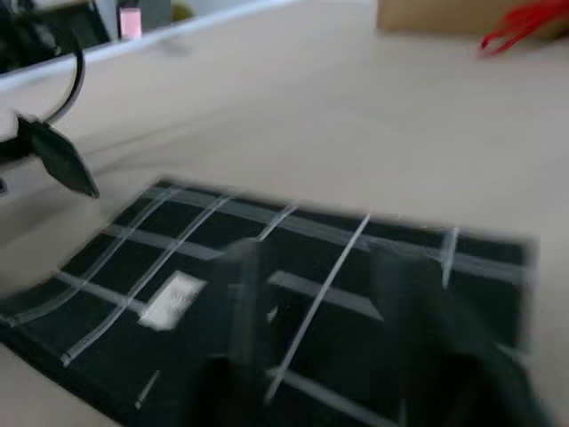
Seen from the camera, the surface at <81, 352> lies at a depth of 14.6 cm.
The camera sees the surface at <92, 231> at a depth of 21.8 cm.
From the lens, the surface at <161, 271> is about 17.5 cm away.
